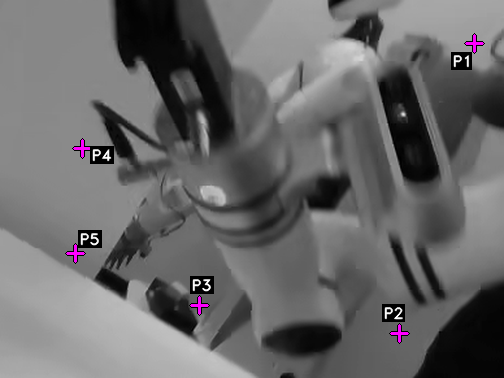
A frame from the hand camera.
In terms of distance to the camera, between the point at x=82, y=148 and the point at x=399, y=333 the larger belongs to the point at x=399, y=333.
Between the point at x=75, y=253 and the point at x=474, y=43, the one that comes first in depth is the point at x=75, y=253.
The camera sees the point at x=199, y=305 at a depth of 2.6 meters.
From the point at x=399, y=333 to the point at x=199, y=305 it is 0.7 meters.
